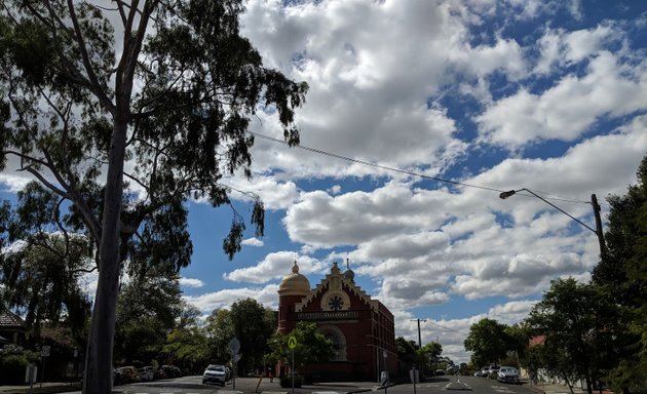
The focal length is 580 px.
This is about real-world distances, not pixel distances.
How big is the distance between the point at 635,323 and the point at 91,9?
21.3 meters

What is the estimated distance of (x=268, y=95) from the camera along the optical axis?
842 inches

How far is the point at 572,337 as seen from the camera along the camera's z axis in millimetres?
21344

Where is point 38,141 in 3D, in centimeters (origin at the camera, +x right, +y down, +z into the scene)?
(-1079, -212, 2197)

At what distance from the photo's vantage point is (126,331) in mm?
52281

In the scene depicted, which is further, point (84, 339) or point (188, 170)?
point (84, 339)

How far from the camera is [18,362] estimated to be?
3794 cm

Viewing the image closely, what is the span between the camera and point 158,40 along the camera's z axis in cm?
2130

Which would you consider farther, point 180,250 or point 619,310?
point 180,250

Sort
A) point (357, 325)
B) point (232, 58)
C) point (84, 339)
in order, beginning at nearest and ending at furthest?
point (232, 58), point (84, 339), point (357, 325)

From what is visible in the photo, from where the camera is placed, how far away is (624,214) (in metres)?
21.9

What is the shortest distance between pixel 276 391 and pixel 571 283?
20.6 m

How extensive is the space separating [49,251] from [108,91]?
38.1 feet

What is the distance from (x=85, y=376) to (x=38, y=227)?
10.3 m

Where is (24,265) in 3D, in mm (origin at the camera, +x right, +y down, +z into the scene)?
(-15449, 3524, 29938)

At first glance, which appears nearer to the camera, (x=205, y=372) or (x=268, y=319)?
(x=205, y=372)

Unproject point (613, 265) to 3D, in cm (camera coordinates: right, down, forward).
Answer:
(1251, 294, 2502)

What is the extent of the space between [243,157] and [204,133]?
1.93 meters

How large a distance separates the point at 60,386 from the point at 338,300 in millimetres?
29473

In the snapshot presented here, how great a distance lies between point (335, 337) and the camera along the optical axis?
5928cm

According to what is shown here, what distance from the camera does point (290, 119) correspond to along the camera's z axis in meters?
21.8

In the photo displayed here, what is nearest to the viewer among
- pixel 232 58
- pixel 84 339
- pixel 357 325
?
pixel 232 58

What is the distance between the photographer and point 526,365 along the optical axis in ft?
84.7
